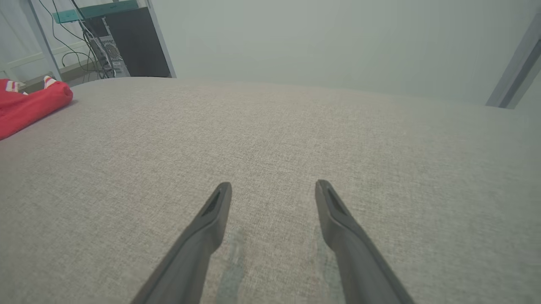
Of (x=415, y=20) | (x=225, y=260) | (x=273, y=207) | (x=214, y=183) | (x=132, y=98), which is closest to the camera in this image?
(x=225, y=260)

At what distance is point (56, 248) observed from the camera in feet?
0.422

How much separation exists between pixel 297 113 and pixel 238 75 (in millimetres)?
513

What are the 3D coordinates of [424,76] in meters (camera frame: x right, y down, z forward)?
(0.373, -0.181, 0.498)

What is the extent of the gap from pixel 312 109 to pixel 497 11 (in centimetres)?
47.0

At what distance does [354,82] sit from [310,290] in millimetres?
573

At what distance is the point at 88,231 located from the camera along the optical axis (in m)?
0.135

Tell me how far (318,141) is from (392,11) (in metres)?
0.448

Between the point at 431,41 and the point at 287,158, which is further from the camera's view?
the point at 431,41

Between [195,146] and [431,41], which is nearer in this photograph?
[195,146]

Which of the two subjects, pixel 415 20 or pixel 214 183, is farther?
pixel 415 20

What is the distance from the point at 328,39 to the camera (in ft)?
1.728

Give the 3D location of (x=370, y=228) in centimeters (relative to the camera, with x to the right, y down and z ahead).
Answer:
(5.9, 4.6, 12.2)

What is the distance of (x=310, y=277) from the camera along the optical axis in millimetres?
102

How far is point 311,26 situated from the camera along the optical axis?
0.523 meters

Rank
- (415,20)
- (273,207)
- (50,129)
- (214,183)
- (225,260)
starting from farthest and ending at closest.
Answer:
(415,20)
(50,129)
(214,183)
(273,207)
(225,260)

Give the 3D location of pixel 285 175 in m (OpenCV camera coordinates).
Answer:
(0.011, 0.019, 0.159)

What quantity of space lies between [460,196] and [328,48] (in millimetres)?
501

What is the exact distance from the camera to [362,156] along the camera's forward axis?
17.1 centimetres

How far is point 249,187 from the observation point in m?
0.152

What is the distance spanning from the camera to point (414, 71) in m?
0.501

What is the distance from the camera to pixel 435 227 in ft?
0.392

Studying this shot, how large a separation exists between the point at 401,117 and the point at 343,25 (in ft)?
1.263
